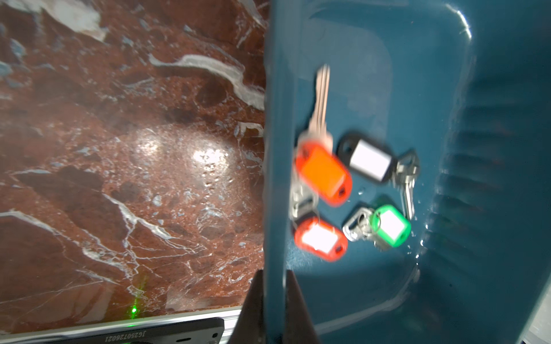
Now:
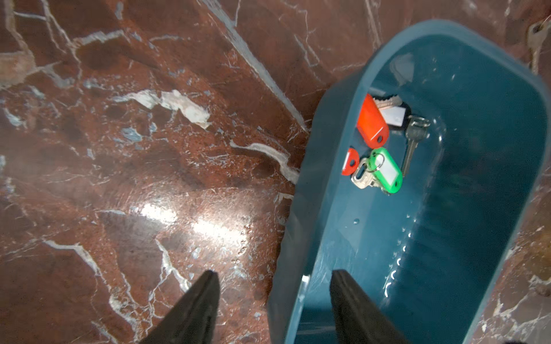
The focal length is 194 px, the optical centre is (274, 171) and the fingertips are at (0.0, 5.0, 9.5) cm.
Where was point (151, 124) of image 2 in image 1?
[12, 43]
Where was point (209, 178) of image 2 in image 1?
[139, 115]
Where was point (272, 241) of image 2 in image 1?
[242, 178]
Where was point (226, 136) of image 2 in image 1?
[139, 49]
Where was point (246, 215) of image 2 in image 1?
[203, 155]
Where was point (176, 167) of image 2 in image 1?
[86, 106]
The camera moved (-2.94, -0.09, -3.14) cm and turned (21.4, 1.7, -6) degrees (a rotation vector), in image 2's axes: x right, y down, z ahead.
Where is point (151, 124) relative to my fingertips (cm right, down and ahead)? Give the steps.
In image 1: (12, 43)
Lens distortion: small
With the camera's turn undone = (12, 43) rotated by (-21.4, -1.7, 6) degrees = (52, 105)
Shift in x = 52 - 151 = -99 px
Pixels from centre = 52 - 274 = -222 px
Depth = (focal length * move right - pixels from centre * move ahead) / shift = (194 * (-2.94) - (-222) * (-3.14)) / (-99) = (-570.36 - 697.08) / (-99) = -1267.44 / (-99) = 12.8 cm
Right of the camera ~ -8.1 cm
Down from the camera ~ -2.9 cm
From the fingertips = (right, down, depth) - fingertips = (-8.1, -2.9, 12.8) - (0.0, 5.0, 9.5) = (-8.1, -7.9, 3.3) cm
Would closing now pinch that exact spot? no
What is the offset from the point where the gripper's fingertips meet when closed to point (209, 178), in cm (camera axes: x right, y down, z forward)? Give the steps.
In image 1: (139, 115)
Lens distortion: small
With the camera's turn undone = (139, 115) rotated by (-21.4, -1.7, 6) degrees = (140, 175)
Shift in x = 140 - 209 = -69 px
Pixels from centre = 140 - 274 = -134 px
Depth = (focal length * move right - pixels from centre * move ahead) / shift = (194 * (-2.94) - (-134) * (-3.14)) / (-69) = (-570.36 - 420.76) / (-69) = -991.12 / (-69) = 14.4 cm
Right of the camera = (x - centre x) * depth / focal length = (209 - 274) * 14.4 / 194 = -4.8 cm
Down from the camera = (y - centre y) * depth / focal length = (178 - 171) * 14.4 / 194 = 0.5 cm
From the fingertips = (right, down, depth) - fingertips = (-4.8, 0.5, 14.4) - (0.0, 5.0, 9.5) = (-4.8, -4.5, 4.9) cm
Would closing now pinch that exact spot? no
